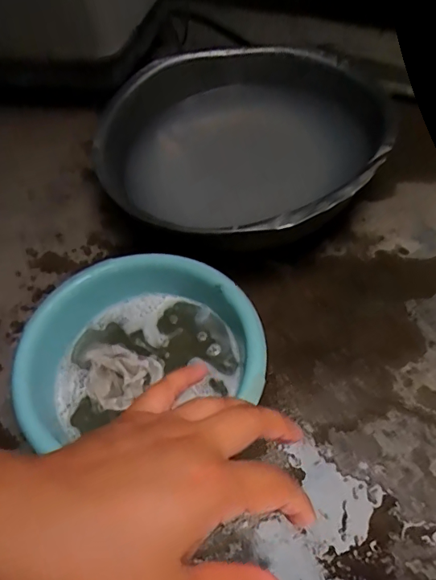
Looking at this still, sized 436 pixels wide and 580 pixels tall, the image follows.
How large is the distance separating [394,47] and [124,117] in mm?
779

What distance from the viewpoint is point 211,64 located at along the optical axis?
1024 mm

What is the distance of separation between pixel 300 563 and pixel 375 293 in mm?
448

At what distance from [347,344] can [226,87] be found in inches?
25.88

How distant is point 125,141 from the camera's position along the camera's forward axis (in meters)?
0.923

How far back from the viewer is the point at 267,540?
2.050 feet

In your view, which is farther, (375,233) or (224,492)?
(375,233)

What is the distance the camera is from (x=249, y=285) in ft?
2.803

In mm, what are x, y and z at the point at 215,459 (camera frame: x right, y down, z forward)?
(-1, 71, 194)

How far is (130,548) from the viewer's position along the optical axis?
0.169m

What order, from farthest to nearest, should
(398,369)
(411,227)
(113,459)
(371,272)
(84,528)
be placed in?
1. (411,227)
2. (371,272)
3. (398,369)
4. (113,459)
5. (84,528)

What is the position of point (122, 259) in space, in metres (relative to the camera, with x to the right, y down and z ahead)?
(-0.150, -0.047, 0.724)

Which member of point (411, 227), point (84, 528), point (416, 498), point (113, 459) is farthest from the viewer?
point (411, 227)

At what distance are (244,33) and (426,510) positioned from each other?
1.293m

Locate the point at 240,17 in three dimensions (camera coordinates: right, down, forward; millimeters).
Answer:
(66, -788, 1328)

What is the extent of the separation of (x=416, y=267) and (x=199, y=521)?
0.779 m

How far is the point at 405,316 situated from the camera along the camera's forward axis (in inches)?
31.22

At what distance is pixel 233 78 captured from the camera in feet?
3.554

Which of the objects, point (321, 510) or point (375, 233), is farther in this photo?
point (375, 233)

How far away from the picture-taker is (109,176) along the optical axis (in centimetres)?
81.5

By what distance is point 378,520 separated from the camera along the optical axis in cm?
63.3

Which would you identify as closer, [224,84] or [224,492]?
[224,492]

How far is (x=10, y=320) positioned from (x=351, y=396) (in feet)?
1.987
